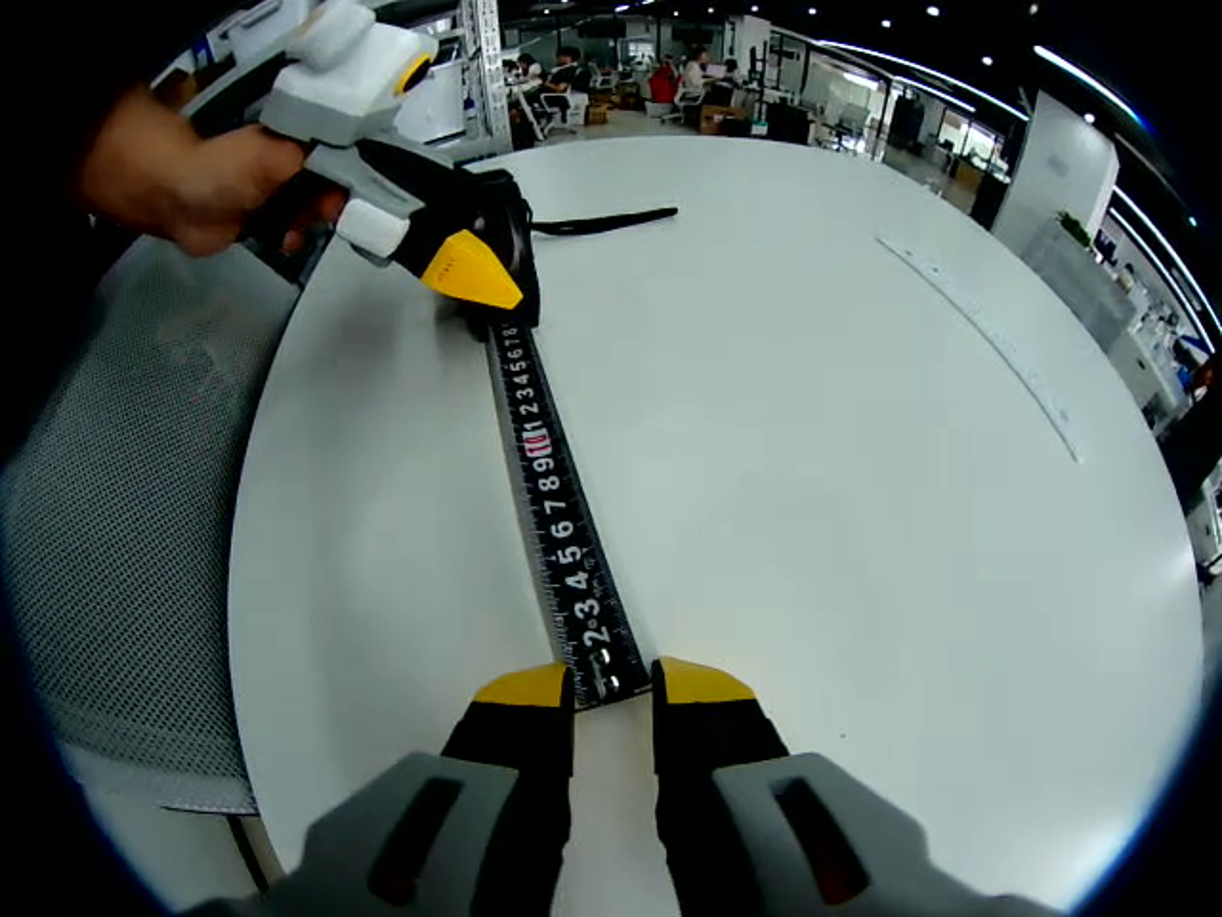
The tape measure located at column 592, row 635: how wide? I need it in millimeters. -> Roughly 24 millimeters
